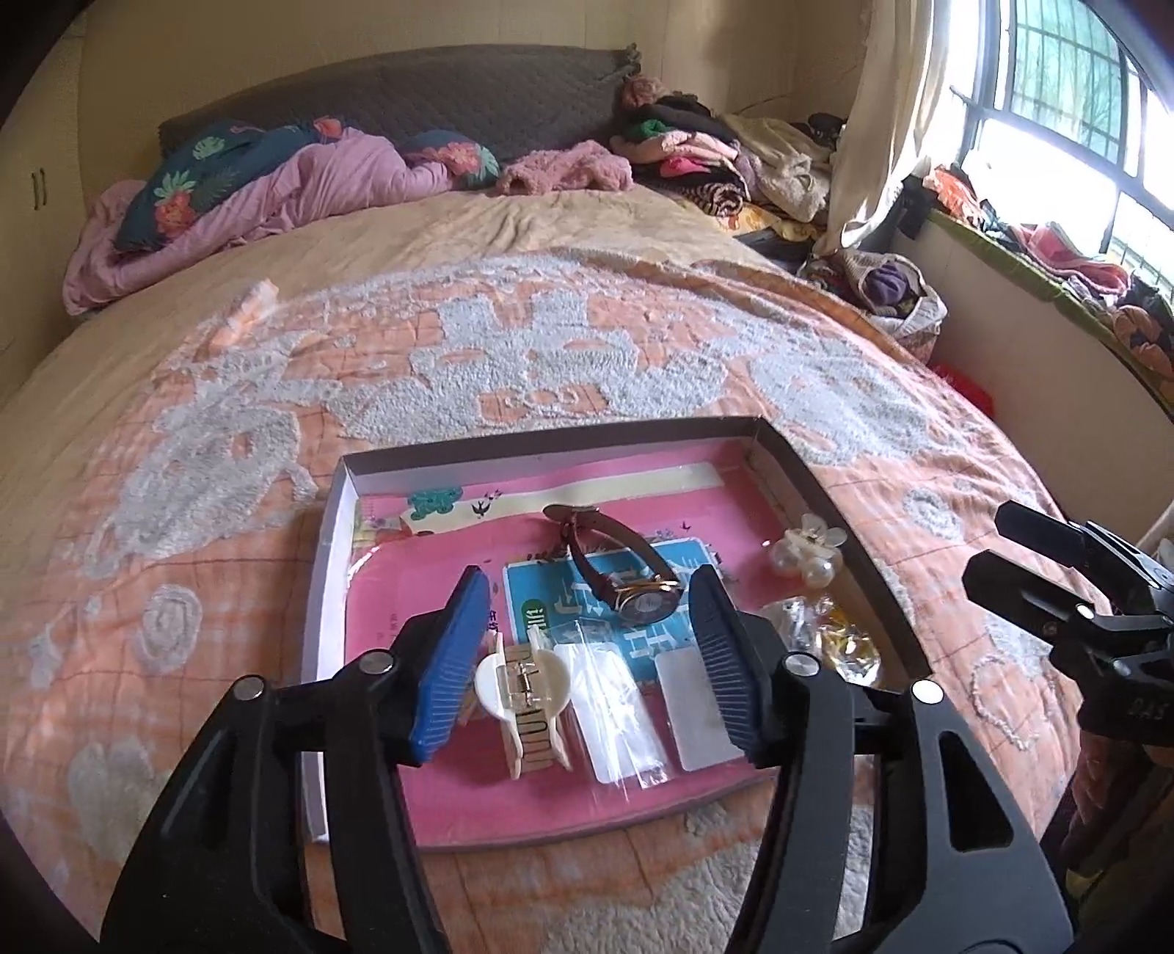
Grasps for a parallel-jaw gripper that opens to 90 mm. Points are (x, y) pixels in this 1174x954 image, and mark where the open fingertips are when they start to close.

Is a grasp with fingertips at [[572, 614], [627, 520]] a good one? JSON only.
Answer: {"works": true}

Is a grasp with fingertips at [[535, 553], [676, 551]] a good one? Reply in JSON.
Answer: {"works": true}

